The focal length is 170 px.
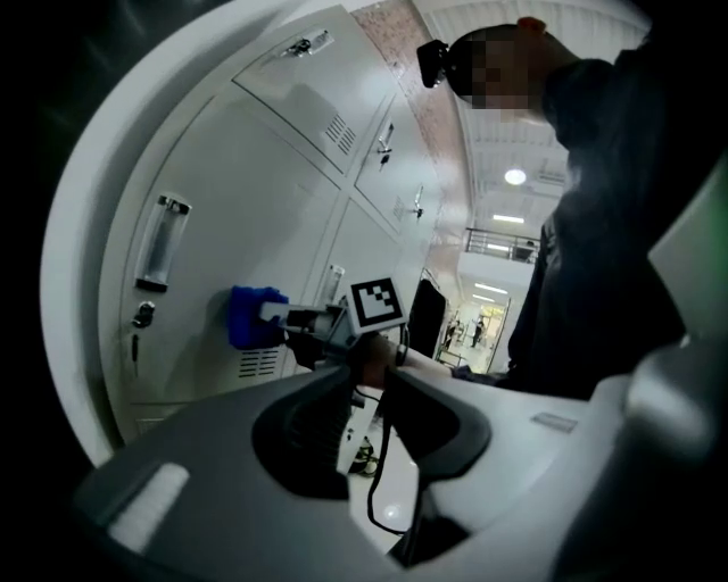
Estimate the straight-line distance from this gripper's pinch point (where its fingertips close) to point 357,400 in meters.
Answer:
0.11

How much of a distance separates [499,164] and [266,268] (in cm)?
496.0

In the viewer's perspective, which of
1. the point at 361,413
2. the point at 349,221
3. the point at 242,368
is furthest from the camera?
the point at 361,413

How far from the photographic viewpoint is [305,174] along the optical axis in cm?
24.2

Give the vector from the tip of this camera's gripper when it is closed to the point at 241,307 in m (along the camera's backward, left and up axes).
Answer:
(-0.086, 0.167, 0.030)

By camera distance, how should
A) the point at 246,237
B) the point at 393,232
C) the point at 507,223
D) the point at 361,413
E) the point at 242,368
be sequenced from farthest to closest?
the point at 507,223, the point at 361,413, the point at 393,232, the point at 242,368, the point at 246,237

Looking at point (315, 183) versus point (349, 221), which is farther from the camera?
point (349, 221)

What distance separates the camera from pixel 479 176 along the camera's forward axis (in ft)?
10.93

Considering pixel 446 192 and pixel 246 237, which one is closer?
pixel 246 237

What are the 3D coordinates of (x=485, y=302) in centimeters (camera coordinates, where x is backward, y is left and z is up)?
(-424.3, -338.7, -37.6)

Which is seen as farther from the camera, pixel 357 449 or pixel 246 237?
pixel 357 449

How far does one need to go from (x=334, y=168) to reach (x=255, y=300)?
0.27 meters

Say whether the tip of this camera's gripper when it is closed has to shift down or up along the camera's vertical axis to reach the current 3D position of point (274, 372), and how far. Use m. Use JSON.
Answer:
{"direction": "down", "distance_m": 0.102}

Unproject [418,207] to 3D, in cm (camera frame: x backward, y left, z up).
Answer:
(-60.7, -20.6, 31.5)

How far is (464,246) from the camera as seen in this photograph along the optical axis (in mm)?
4133

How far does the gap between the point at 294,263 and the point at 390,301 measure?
17.4cm

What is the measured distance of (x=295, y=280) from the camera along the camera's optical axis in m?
0.28

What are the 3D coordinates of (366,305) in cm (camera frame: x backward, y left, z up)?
(-19.6, -0.3, -1.8)

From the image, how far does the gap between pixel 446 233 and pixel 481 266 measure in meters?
1.96

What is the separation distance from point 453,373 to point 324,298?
265 millimetres

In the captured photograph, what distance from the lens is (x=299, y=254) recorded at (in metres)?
0.28

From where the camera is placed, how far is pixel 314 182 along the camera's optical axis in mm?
260

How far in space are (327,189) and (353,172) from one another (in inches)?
3.38

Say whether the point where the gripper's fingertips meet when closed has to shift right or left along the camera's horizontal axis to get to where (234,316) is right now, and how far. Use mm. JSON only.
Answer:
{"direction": "left", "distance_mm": 175}

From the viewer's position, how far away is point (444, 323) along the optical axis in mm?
1499

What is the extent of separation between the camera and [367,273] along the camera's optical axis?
44.9 centimetres

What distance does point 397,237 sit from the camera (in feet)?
1.74
